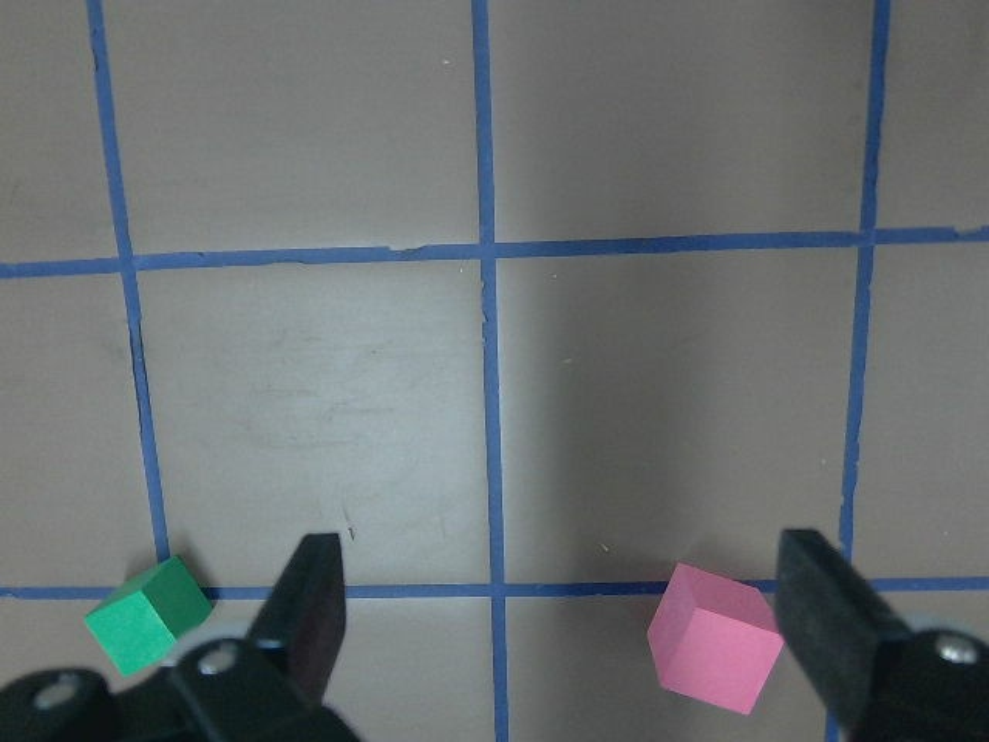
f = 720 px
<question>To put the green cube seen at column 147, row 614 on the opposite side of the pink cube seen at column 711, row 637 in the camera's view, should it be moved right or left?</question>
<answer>right</answer>
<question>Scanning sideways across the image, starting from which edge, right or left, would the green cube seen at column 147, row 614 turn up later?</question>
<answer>right</answer>
